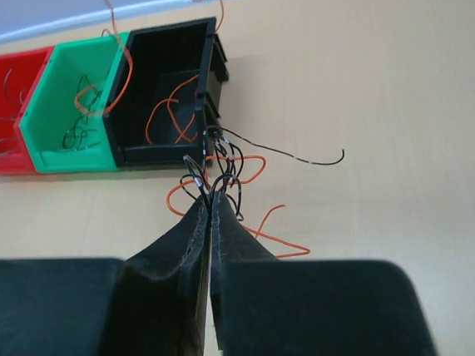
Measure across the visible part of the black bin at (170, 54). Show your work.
Physical span ≈ 12.9 cm
Edge pixels: (117, 104), (220, 87)
Apparent span = sqrt((220 - 117)^2 + (104 - 87)^2) = 104 px
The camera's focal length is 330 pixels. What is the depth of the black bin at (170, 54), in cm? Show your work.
Distance from the camera = focal length * physical span / apparent span = 330 * 12.9 / 104 = 40.9 cm
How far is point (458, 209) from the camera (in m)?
0.295
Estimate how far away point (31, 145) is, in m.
0.410
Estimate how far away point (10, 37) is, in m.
0.691
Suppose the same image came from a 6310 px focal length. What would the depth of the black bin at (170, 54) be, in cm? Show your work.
Distance from the camera = focal length * physical span / apparent span = 6310 * 12.9 / 104 = 782.7 cm
